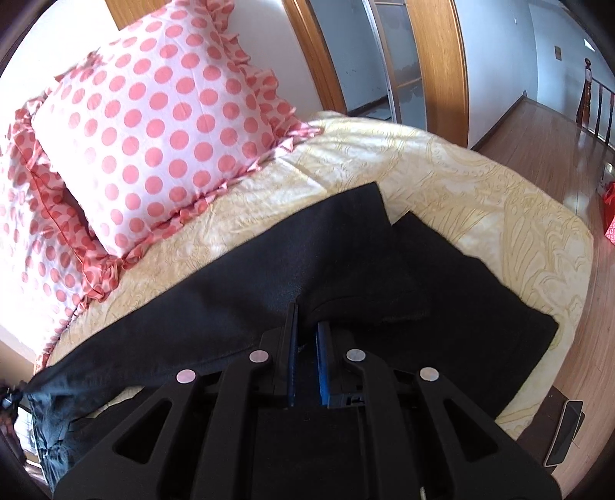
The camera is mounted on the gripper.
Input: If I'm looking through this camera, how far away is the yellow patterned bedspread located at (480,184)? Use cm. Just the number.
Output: 18.7
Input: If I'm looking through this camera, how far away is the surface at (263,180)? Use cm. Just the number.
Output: 30.4
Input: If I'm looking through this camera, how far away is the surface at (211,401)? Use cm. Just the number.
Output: 6.2
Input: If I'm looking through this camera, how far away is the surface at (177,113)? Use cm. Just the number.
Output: 24.1
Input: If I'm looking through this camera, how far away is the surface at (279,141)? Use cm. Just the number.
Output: 35.5
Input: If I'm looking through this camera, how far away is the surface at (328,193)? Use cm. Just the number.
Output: 23.8
